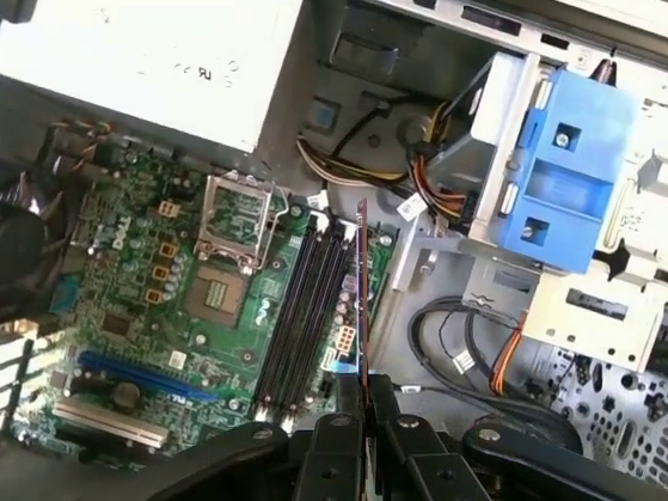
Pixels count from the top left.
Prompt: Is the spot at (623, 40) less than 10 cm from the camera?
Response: No

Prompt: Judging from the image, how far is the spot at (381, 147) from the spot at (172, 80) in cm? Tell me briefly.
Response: Just about 19.0 cm.

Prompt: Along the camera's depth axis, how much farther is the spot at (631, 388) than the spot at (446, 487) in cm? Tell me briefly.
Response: It's 19.5 cm farther away.

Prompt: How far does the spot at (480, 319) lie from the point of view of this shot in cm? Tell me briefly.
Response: 37.6 cm.

